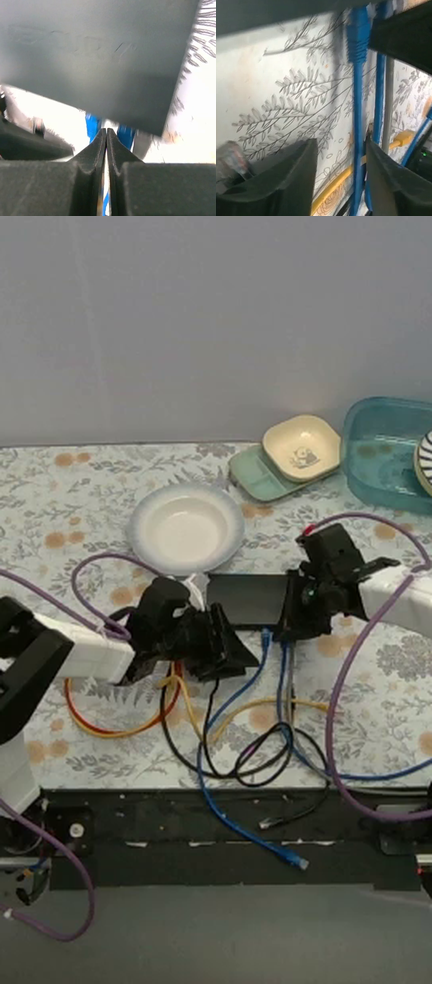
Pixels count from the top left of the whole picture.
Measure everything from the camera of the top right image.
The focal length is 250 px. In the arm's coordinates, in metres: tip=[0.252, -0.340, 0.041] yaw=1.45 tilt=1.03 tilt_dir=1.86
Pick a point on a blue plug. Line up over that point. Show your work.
Blue plug: at (357, 32)
Where the gripper would land: (315, 135)
Error right in the picture ≈ 0.018 m
Error up in the picture ≈ 0.064 m
Picture right, in the arm's axes = (cos(yaw), sin(yaw)) = (cos(1.45), sin(1.45)) = (0.121, 0.993)
Picture up, in the arm's axes = (-sin(yaw), cos(yaw)) = (-0.993, 0.121)
Move = error right × picture right + error up × picture up = 0.018 × (0.121, 0.993) + 0.064 × (-0.993, 0.121) = (-0.061, 0.026) m
Target = tip + move = (0.252, -0.340) + (-0.061, 0.026) = (0.191, -0.314) m
Length of the move = √((-0.061)² + 0.026²) = 0.066 m
Already lined up (within 0.02 m)? 0.066 ≥ 0.02, so no
